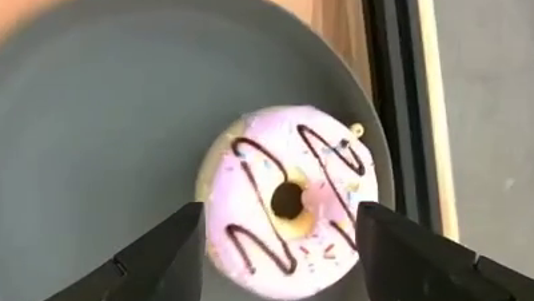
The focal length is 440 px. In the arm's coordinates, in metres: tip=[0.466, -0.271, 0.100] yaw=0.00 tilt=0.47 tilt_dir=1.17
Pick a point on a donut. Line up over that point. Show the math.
Donut: pixel (285, 185)
Where the gripper would land: (242, 209)
Gap right in the picture ≈ 0.021 m
Gap up in the picture ≈ 0.010 m
Picture right, in the arm's axes = (cos(yaw), sin(yaw)) = (cos(0.00), sin(0.00)) = (1.000, 0.000)
Picture up, in the arm's axes = (-sin(yaw), cos(yaw)) = (0.000, 1.000)
Move = gap right * picture right + gap up * picture up = 0.021 * (1.000, 0.000) + 0.010 * (0.000, 1.000) = (0.021, 0.010) m
New position = tip + move = (0.466, -0.271) + (0.021, 0.010) = (0.487, -0.261) m
Length of the move = sqrt(0.021^2 + 0.010^2) = 0.023 m
Lined up before the move (within 0.02 m)? 0.023 >= 0.02, so no
